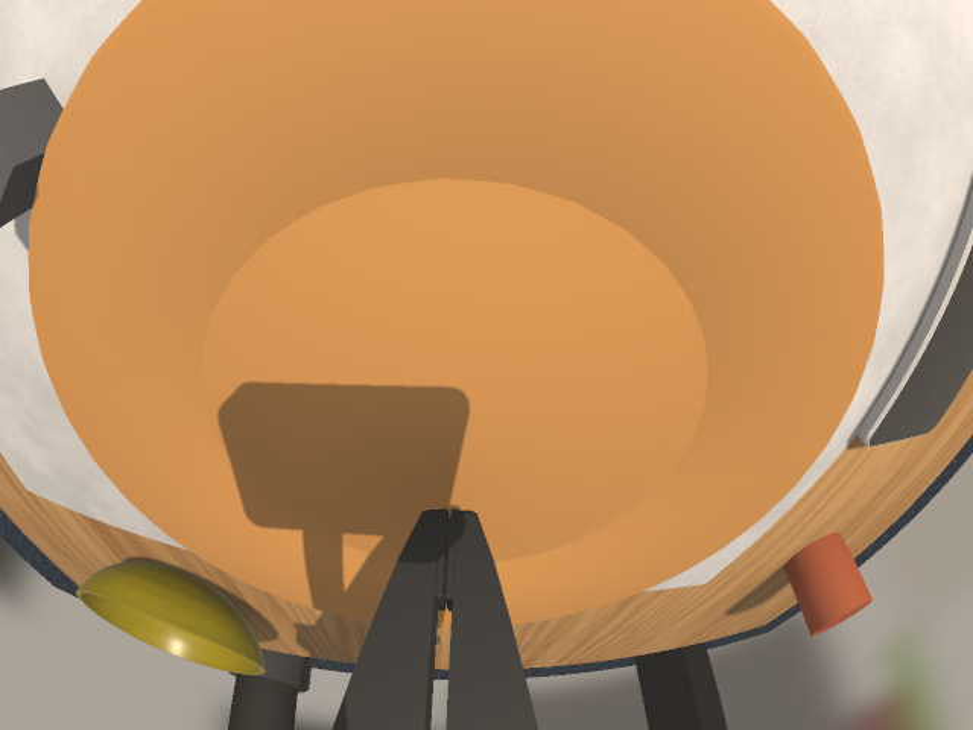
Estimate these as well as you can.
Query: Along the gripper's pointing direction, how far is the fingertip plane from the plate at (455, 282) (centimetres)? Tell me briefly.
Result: About 1.0 centimeters, forward only.
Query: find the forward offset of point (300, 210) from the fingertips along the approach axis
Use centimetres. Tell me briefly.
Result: Roughly 0.8 centimeters ahead of the tips.
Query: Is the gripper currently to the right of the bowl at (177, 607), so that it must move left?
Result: yes
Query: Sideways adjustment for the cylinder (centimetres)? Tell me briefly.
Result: About 22.6 centimeters to the right.
